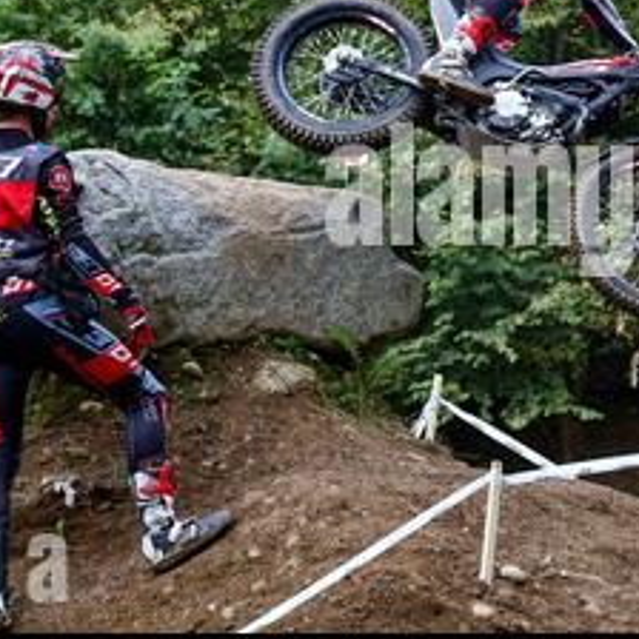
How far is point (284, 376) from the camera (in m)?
8.555
